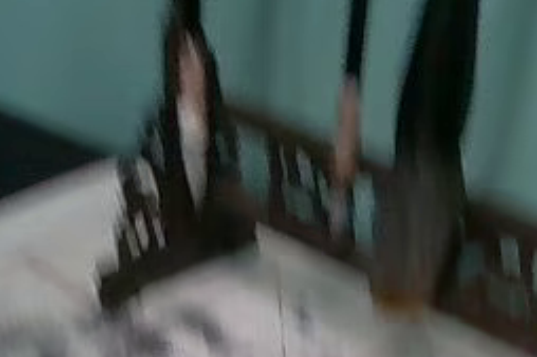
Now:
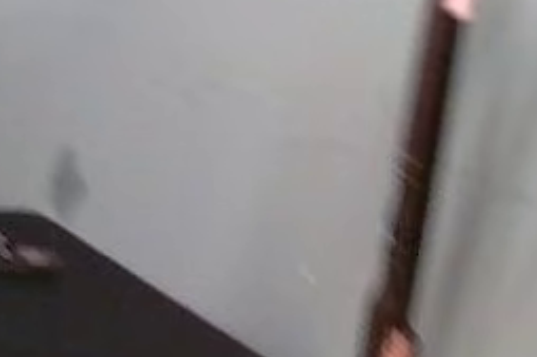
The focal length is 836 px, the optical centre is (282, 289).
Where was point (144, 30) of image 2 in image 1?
out of view
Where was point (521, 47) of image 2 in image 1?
out of view
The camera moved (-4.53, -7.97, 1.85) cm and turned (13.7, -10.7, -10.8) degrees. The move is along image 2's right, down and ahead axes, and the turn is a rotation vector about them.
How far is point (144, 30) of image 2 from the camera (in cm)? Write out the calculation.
Same point in image 1: out of view, so can't triangulate
Depth by eye ≈ 75.3 cm
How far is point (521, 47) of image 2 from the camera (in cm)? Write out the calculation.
Same point in image 1: out of view, so can't triangulate
Depth by eye ≈ 45.4 cm
